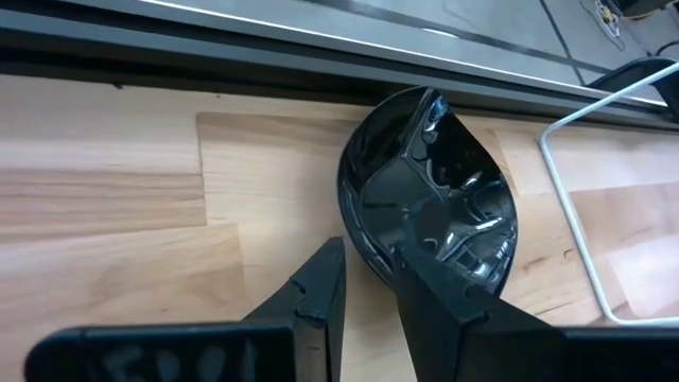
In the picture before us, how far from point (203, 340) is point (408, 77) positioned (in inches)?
5.83

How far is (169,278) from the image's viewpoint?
0.333ft

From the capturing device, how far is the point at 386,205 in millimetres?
126

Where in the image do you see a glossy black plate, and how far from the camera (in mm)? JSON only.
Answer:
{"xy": [430, 191], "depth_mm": 133}

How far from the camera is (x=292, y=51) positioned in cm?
13.3

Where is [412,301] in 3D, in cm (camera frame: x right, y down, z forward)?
(1.7, 2.7, 8.6)

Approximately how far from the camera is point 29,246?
89mm

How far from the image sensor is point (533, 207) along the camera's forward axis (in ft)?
0.653

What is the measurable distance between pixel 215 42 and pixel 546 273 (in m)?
0.193

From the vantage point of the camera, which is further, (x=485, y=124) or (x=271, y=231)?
(x=485, y=124)

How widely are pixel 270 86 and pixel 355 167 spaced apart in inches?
1.92

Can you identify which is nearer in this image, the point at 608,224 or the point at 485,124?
the point at 485,124

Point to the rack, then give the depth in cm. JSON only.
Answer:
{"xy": [578, 227], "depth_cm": 21.0}

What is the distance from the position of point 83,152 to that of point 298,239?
7.2 cm

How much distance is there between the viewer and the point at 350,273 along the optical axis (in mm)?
131

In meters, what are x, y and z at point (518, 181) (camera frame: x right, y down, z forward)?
(0.103, -0.007, 0.201)

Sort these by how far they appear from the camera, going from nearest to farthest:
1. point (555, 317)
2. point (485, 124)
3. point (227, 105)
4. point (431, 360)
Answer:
point (431, 360)
point (227, 105)
point (555, 317)
point (485, 124)

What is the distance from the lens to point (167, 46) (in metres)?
0.110

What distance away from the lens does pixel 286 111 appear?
142 millimetres
